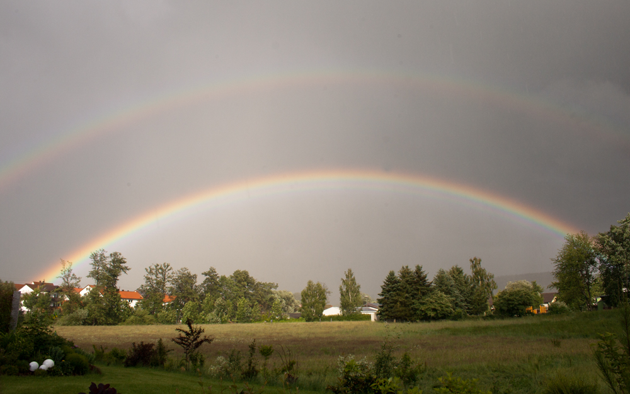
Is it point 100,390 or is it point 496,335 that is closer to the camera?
point 100,390

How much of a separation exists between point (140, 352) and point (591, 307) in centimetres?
6363

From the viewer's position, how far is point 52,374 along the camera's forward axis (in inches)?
417

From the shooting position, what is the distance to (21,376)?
395 inches

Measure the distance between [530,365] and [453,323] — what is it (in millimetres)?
33251

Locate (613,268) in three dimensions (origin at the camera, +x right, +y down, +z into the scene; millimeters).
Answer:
(37151, 8866, 45406)

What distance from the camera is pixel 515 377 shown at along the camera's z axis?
11.1 metres

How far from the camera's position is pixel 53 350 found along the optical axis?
1123 centimetres

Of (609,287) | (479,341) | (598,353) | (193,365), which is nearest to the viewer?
(598,353)

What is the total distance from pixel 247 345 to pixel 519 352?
16856 millimetres

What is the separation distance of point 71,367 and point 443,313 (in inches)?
2113

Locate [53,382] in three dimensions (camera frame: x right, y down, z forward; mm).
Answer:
(-6620, 4711, 9242)

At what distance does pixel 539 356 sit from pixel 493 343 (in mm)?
7909

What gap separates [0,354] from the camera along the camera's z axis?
1045 centimetres

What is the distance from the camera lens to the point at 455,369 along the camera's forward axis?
40.2 ft

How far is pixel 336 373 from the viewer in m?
12.6

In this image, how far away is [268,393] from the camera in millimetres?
9281

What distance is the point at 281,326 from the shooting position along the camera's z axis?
55.5m

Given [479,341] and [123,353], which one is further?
[479,341]

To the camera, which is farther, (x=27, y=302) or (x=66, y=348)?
(x=27, y=302)

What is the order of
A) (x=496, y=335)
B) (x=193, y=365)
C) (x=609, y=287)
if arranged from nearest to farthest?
(x=193, y=365), (x=496, y=335), (x=609, y=287)

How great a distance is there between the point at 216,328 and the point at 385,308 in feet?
94.2

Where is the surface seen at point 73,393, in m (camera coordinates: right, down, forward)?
(-5.38, 4.38, 8.12)
